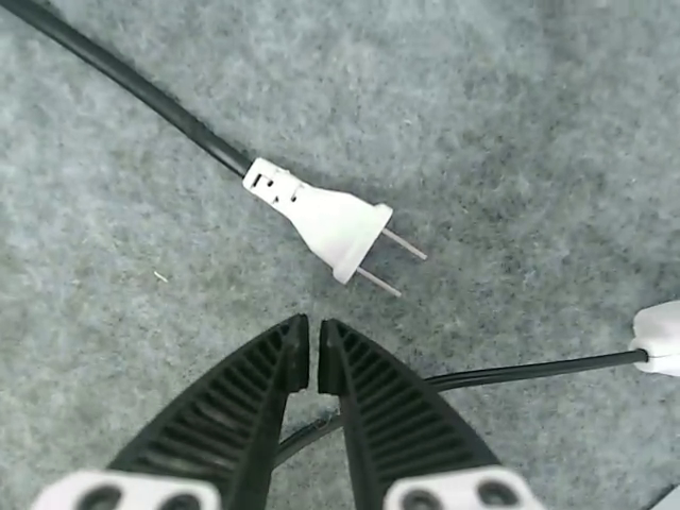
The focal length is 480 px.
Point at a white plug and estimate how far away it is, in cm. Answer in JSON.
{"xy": [657, 323], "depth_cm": 14.4}
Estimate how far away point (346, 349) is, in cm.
11.8
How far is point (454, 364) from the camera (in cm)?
14.6
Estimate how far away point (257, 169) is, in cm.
13.2
